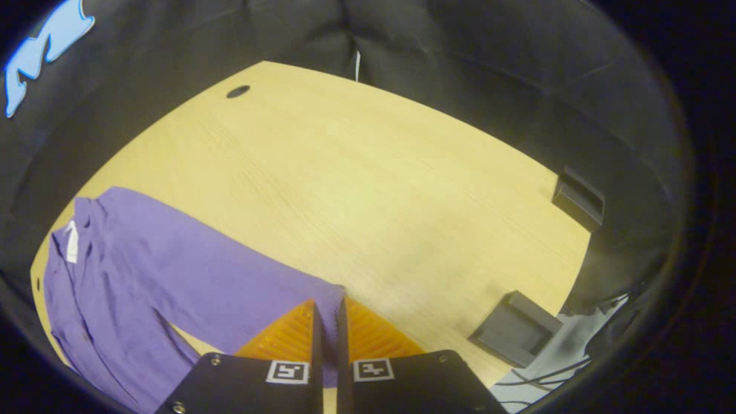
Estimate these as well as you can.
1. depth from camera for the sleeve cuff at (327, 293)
about 0.153 meters
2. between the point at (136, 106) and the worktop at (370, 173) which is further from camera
the point at (136, 106)
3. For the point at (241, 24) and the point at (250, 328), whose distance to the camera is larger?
the point at (241, 24)
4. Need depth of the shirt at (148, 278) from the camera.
about 0.150 meters
